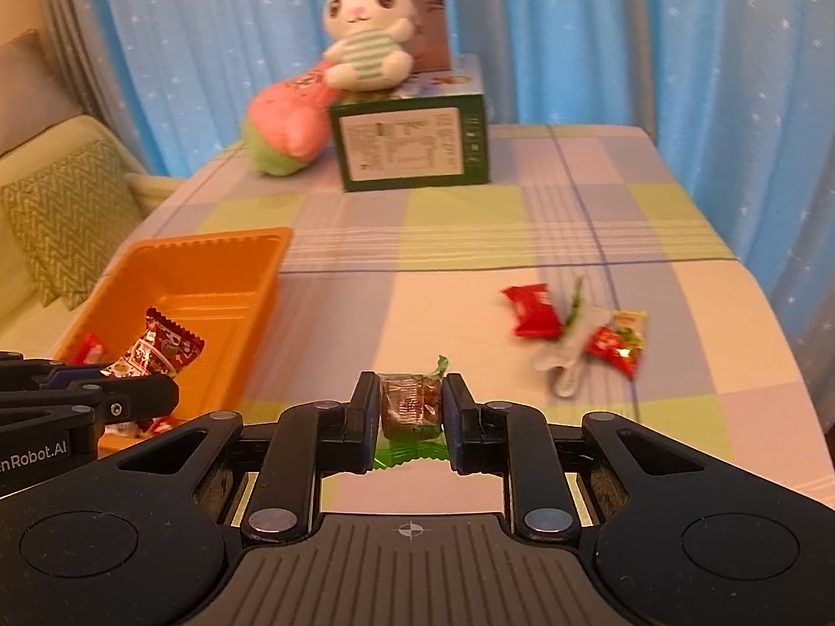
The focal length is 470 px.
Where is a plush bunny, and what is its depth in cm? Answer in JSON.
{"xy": [371, 14], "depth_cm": 54.2}
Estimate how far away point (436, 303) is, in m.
0.454
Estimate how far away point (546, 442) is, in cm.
8.0
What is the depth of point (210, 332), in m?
0.457
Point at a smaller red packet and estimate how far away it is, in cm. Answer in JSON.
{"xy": [531, 303], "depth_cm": 40.7}
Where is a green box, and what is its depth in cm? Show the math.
Location: (416, 133)
Edges: (332, 130), (486, 118)
Apparent span = √((486 − 332)² + (130 − 118)²) = 154 px
Actual span ≈ 20.0 cm
Distance = focal length × actual span ÷ apparent span = 470 × 20.0 ÷ 154 = 61.0 cm
